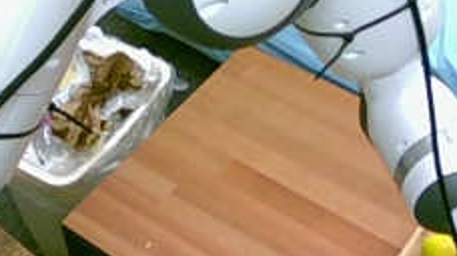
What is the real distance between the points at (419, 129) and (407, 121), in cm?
1.6
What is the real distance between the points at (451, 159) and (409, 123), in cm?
6.1
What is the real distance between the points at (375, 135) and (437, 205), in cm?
10.6
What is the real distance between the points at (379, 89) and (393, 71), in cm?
2.3
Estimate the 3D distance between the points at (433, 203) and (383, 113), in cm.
10.6
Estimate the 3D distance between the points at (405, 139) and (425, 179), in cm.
4.8
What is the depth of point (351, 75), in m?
0.58
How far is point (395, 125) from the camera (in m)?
0.79
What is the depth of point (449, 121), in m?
0.77
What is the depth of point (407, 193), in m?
0.78
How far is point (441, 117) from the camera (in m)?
0.78
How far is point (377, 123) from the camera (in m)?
0.80
